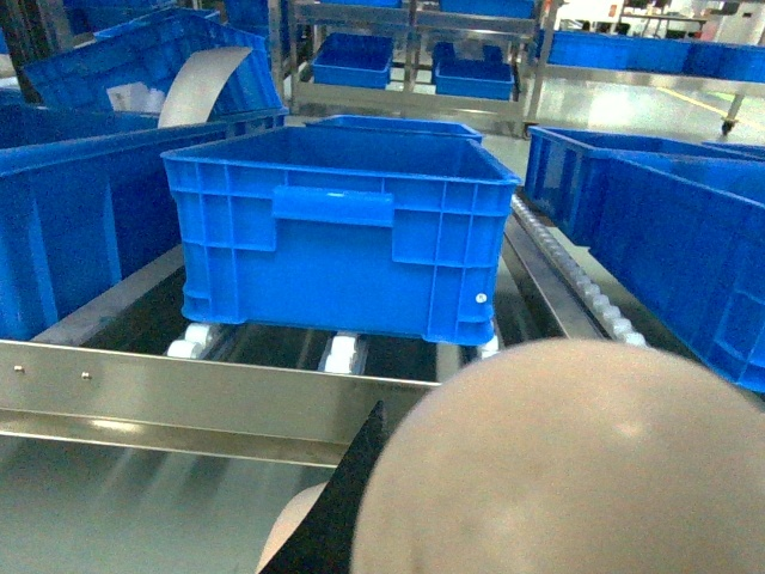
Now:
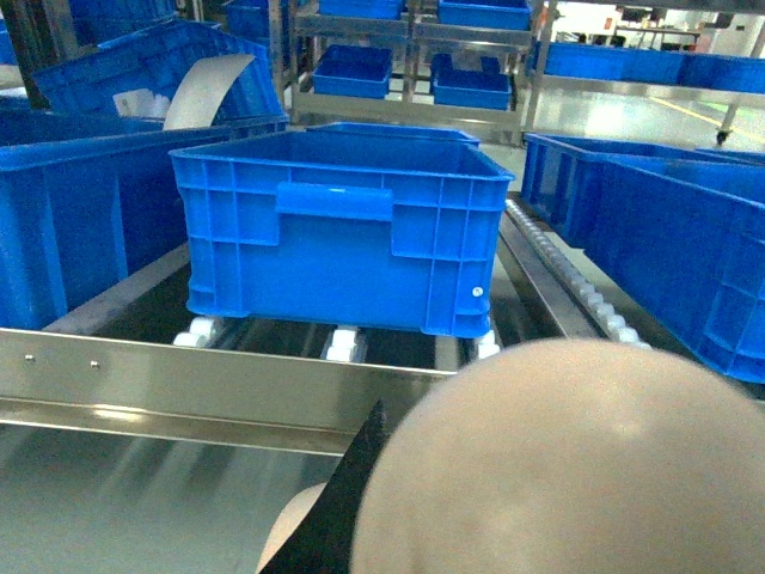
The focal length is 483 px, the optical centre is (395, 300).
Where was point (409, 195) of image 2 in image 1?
[410, 199]
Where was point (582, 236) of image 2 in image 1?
[587, 234]
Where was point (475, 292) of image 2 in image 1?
[478, 298]
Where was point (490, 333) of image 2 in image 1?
[494, 338]
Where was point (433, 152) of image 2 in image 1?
[435, 148]
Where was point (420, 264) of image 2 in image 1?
[421, 270]
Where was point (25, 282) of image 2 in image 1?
[13, 290]
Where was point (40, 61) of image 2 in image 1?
[31, 49]
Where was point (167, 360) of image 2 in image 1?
[161, 372]
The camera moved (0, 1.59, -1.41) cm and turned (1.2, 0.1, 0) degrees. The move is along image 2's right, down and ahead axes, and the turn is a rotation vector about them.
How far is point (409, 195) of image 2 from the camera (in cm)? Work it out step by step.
Match in image 1: (410, 199)
Lens distortion: small
With the camera's turn undone = (410, 199) rotated by (-1.2, -0.1, 0) degrees = (409, 210)
Shift in y = 210 - 195 = 15 px
Pixels from centre = 210 - 300 = -90 px
Depth = (focal length * move down - pixels from centre * move ahead) / shift = (483 * 1.59 - (-90) * (-1.41)) / 15 = (767.97 - 126.9) / 15 = 641.07 / 15 = 42.7 cm
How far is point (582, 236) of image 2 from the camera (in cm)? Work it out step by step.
Match in image 1: (587, 234)
Lens distortion: small
With the camera's turn undone = (587, 234) rotated by (-1.2, -0.1, 0) degrees = (586, 244)
Shift in y = 244 - 236 = 8 px, too small to triangulate
Depth: about 86.0 cm
